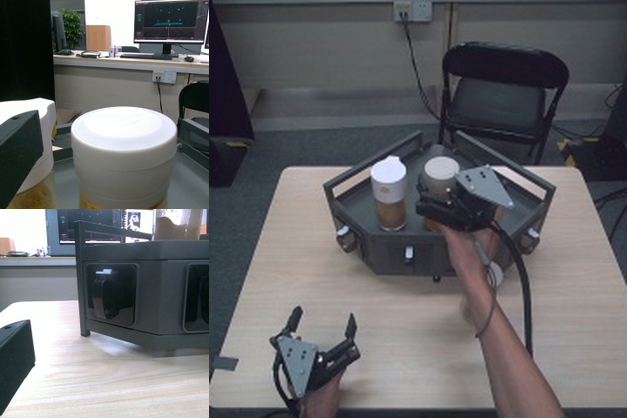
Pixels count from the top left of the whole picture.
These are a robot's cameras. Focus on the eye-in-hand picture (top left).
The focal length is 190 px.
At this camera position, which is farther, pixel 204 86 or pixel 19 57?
pixel 19 57

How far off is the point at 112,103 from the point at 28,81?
27.72 inches

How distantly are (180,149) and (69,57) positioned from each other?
1353 millimetres

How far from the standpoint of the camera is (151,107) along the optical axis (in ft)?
5.092

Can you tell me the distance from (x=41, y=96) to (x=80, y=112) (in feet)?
1.347

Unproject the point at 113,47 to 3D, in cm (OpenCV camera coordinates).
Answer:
(8.6, -52.0, 173.1)

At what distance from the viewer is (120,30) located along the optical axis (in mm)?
3734

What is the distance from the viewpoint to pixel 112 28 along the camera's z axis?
12.457 feet

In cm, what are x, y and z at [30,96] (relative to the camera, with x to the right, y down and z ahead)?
(-59.0, -5.9, 155.3)

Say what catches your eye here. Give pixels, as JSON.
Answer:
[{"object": "spouted-lid jar", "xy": [1, 116]}, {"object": "round-lidded jar", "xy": [124, 152]}]

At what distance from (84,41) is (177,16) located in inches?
112.47

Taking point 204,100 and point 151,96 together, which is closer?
point 204,100

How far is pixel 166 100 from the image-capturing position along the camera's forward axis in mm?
1485

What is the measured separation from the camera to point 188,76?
4.503 feet

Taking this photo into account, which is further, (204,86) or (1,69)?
(1,69)

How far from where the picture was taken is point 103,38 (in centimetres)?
388.5

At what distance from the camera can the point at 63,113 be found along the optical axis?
184.9cm

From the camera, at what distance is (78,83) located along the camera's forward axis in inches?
67.56
